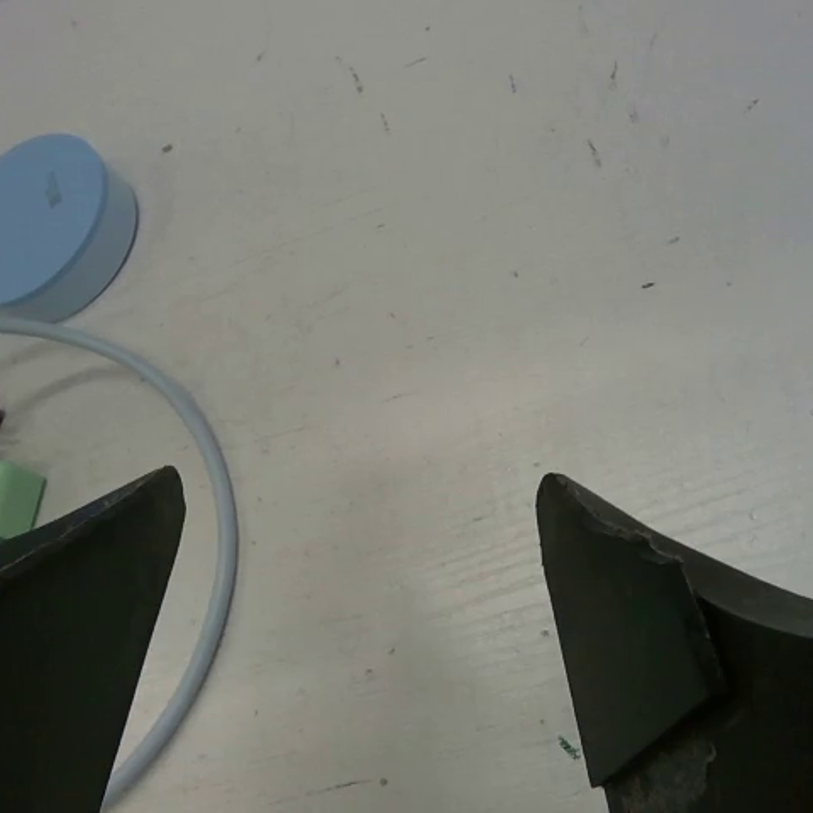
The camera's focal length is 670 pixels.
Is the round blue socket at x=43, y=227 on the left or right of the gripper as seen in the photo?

The answer is left.

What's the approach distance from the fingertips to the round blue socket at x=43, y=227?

That'd be 19.6 centimeters.

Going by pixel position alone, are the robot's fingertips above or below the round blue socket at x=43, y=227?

The robot's fingertips appear below the round blue socket at x=43, y=227 in the picture.

